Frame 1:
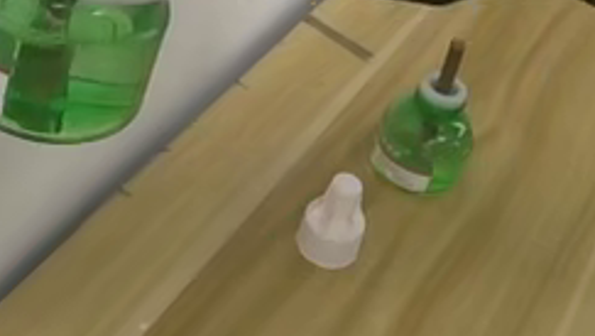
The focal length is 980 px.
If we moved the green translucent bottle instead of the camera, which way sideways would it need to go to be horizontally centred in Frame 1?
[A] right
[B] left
[A]

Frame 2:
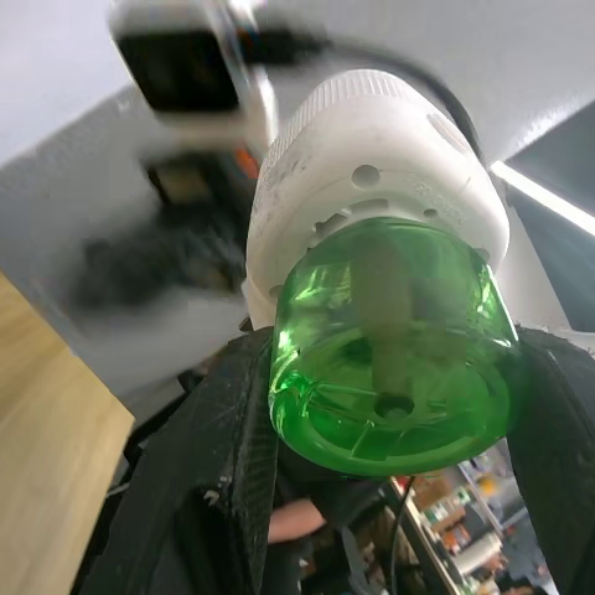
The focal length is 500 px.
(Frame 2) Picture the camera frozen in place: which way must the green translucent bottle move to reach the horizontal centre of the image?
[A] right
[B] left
[B]

